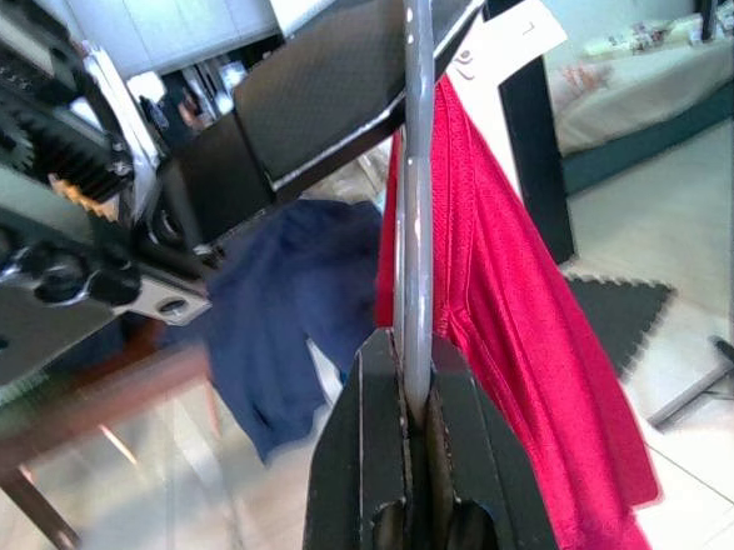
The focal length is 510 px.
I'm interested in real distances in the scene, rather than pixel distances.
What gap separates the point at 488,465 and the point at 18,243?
82 millimetres

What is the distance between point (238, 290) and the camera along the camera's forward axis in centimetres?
70.6

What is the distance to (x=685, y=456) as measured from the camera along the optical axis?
0.913 metres

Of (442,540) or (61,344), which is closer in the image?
(442,540)

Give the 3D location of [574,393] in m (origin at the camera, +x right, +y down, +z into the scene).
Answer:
(0.055, 0.031, 0.134)

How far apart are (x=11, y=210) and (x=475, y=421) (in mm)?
83

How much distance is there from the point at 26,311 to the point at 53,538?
1.480 m

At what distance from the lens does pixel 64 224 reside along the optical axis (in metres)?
0.092

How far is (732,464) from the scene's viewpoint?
88.6cm

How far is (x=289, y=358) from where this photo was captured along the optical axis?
0.773 m

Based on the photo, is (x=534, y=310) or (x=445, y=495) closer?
(x=445, y=495)

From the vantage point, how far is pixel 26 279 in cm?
8.5

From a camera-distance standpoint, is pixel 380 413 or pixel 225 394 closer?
pixel 380 413

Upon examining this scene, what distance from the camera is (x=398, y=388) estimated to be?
0.079 metres

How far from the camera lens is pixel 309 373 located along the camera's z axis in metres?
0.807

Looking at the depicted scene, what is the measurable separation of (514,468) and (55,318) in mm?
84

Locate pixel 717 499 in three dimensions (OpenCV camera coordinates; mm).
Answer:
(596, 382, 860)
